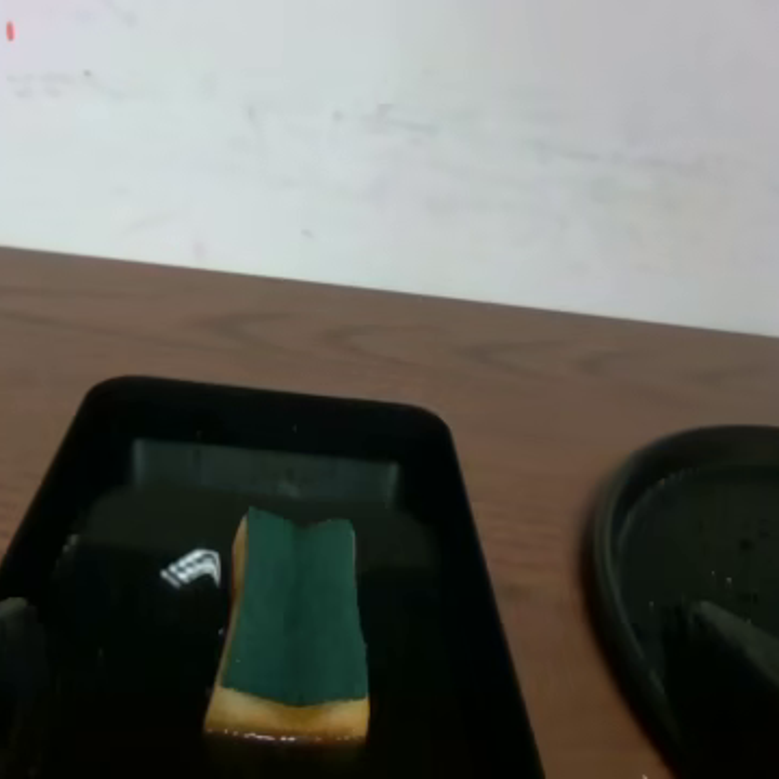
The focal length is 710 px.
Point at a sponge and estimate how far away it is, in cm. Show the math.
Position in the image: (293, 667)
Opposite edges: (230, 620), (361, 637)
Size in pixels = sqrt((361 - 230)^2 + (637 - 620)^2) = 132 px
Physical size: about 4.9 cm
Distance from the camera = focal length * physical size / size in pixels = 710 * 4.9 / 132 = 26.4 cm
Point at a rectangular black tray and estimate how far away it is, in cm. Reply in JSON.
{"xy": [182, 453], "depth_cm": 37.6}
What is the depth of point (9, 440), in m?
0.37
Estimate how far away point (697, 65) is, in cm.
54.9
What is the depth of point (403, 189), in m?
0.58
